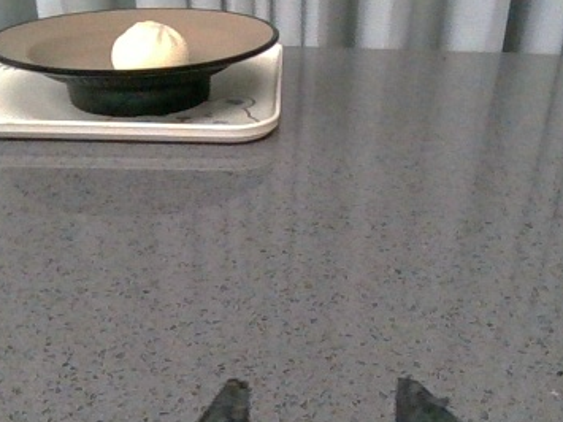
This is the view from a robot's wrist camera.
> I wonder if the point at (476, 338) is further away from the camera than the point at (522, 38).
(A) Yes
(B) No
(B) No
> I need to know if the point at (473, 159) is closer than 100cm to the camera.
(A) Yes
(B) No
(A) Yes
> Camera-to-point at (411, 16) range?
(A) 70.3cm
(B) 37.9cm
(A) 70.3cm
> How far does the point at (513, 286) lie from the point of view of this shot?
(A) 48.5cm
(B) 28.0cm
(B) 28.0cm
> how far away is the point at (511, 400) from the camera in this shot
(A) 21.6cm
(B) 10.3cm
(A) 21.6cm
